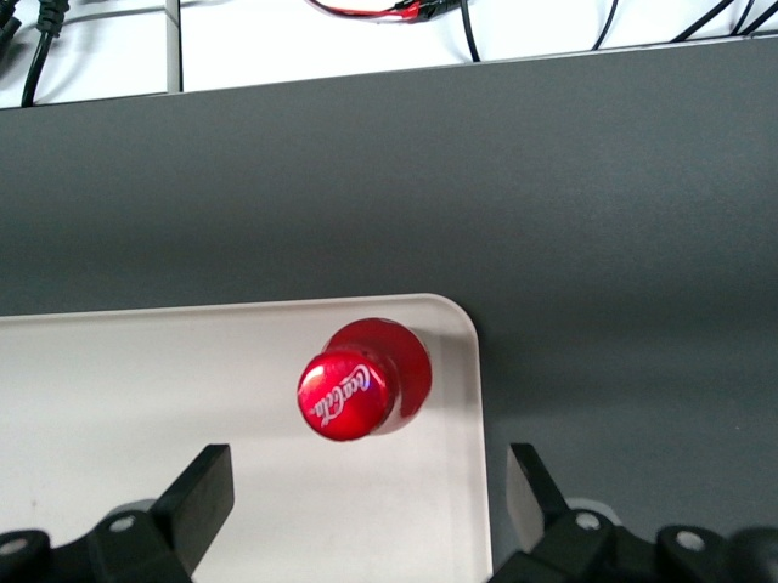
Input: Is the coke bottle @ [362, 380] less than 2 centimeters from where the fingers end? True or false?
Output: False.
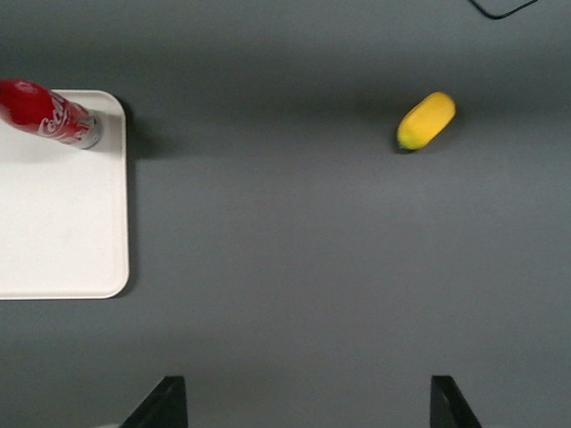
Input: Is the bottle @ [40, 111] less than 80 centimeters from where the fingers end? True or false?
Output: True.
